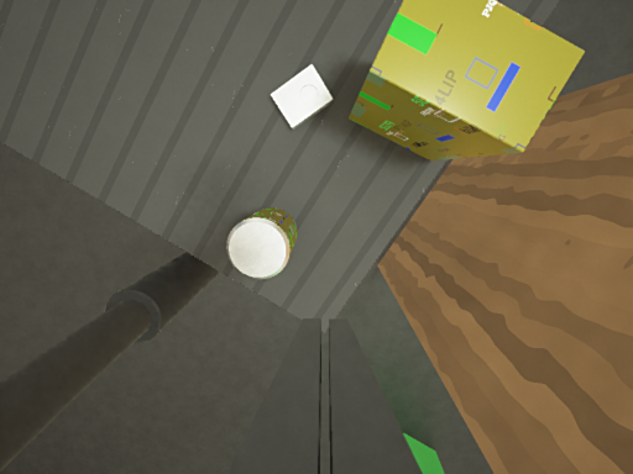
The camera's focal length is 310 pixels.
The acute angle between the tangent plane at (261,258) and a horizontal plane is 0°.
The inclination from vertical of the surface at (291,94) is 90°.
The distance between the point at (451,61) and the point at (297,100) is 227 mm.
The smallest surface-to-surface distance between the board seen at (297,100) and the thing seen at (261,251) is 112 mm.
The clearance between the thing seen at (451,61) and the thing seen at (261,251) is 157 mm.
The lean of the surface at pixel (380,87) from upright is 0°.
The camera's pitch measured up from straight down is 12°.
